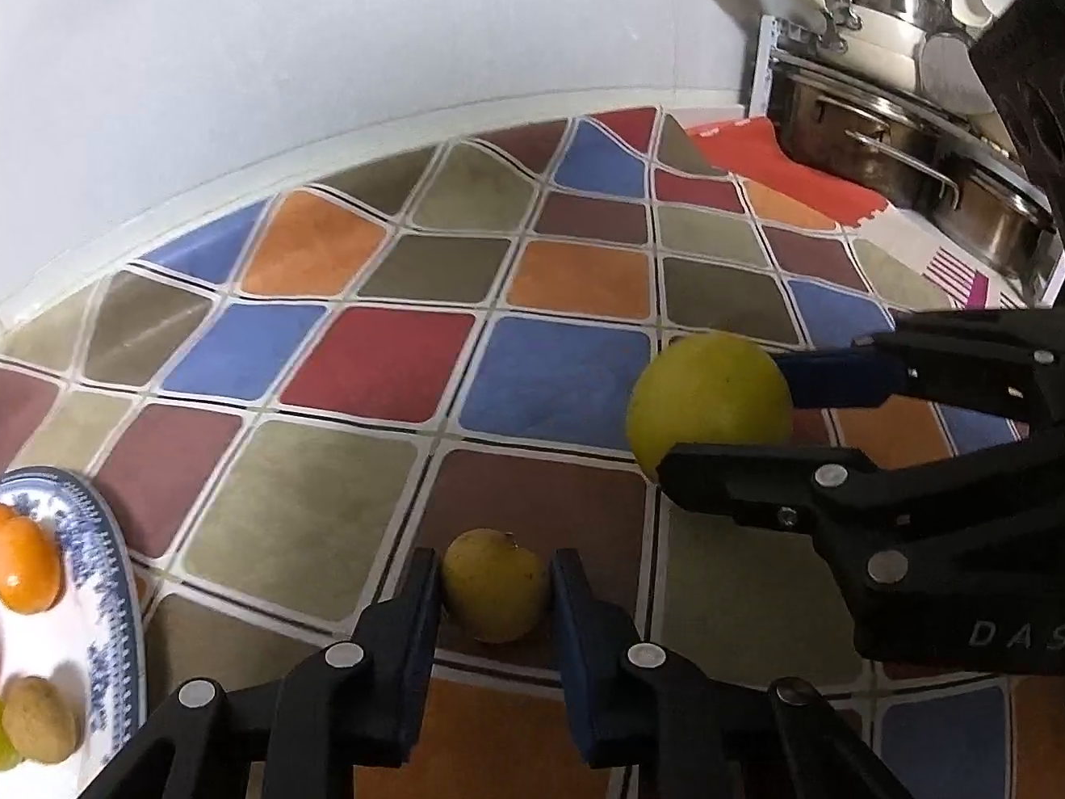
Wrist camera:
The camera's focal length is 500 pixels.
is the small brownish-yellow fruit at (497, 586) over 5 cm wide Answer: No.
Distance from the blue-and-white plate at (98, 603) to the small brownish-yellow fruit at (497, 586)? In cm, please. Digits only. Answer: 13.2
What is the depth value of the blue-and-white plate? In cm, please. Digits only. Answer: 11.7
